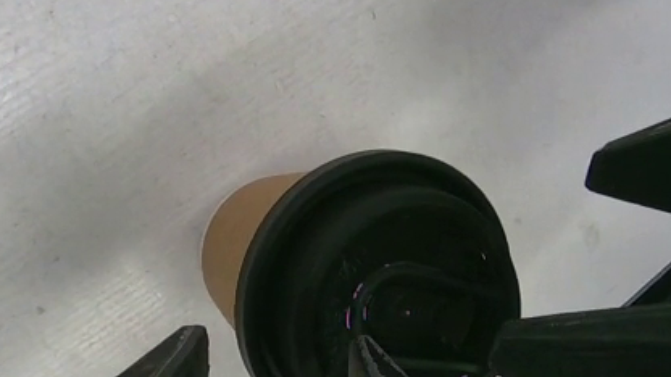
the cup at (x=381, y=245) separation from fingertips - 4.2 centimetres.
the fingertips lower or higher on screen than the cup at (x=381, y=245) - Lower.
